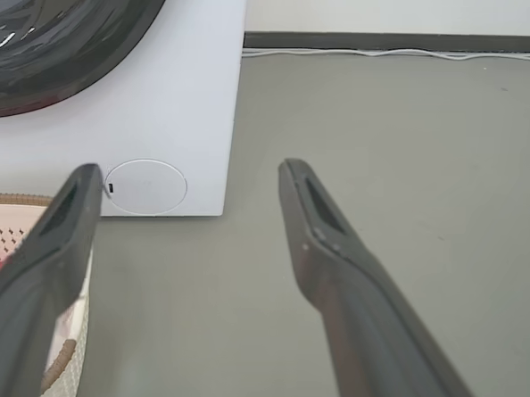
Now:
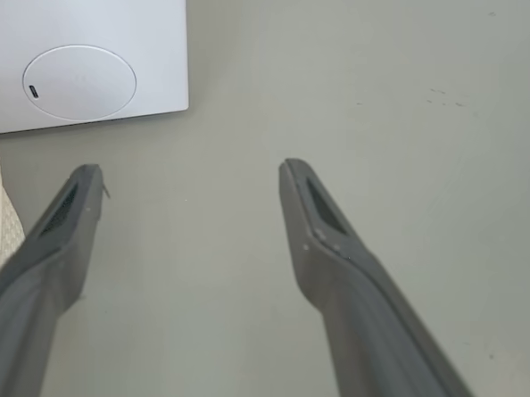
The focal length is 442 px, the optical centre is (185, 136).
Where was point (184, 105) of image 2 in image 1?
[219, 212]
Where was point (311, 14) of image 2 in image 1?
[329, 151]
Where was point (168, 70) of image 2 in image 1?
[212, 182]
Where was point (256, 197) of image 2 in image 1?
[272, 293]
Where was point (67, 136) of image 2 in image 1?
[126, 225]
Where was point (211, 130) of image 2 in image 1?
[240, 234]
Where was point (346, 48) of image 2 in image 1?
[356, 181]
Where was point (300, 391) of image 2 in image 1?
out of view
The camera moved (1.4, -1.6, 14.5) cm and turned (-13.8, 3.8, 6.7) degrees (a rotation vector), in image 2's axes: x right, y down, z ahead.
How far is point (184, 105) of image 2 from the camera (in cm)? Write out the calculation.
Same point in image 1: (219, 212)
Lens distortion: small
With the camera's turn undone = (219, 212) rotated by (13.8, -3.8, -6.7) degrees = (192, 102)
Disparity in x = 192 - 184 = 8 px, too small to triangulate
Depth by eye ≈ 51.4 cm
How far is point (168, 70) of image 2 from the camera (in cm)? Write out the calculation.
Same point in image 1: (212, 182)
Lens distortion: small
With the camera's turn undone = (212, 182) rotated by (13.8, -3.8, -6.7) degrees = (182, 73)
Disparity in x = 182 - 168 = 14 px
Pixels from centre = 182 - 185 = -3 px
Depth = (focal length × move right - pixels from centre × move ahead) / disparity = (442 × 1.4 - (-3) × 14.5) / 14 = (618.8 - (-43.5)) / 14 = 662.3 / 14 = 47.3 cm
